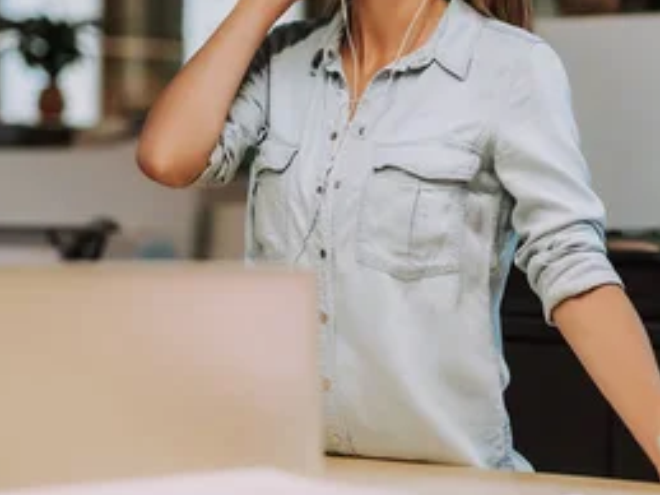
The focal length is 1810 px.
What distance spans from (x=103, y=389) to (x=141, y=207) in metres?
5.88

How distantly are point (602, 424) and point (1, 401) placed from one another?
215cm

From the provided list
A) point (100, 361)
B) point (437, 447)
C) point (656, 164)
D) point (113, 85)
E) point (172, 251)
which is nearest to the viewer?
point (100, 361)

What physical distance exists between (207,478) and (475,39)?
97cm

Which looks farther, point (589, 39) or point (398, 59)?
point (589, 39)

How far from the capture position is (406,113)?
2.10 metres

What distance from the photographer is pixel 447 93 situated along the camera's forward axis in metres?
2.08

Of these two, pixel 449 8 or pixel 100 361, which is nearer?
pixel 100 361

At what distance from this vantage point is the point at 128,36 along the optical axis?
40.1 feet

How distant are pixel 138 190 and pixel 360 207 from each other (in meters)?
5.21

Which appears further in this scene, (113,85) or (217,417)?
(113,85)

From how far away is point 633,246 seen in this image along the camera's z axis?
329cm

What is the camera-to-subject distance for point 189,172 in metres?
2.15

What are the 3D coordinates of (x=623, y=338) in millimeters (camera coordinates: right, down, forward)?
(318, 98, 1965)

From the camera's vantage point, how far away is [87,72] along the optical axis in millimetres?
12113

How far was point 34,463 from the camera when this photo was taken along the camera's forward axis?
1363 millimetres

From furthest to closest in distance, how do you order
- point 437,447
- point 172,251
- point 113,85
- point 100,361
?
point 113,85 > point 172,251 > point 437,447 > point 100,361

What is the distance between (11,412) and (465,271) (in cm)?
83

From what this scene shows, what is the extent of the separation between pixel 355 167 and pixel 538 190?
0.22m

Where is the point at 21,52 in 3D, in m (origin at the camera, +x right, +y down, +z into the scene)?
(-1.59, -1.01, 9.35)

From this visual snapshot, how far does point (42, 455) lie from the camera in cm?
136

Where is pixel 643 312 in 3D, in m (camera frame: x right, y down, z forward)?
(0.57, 0.12, 3.28)

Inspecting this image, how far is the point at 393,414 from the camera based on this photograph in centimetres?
201
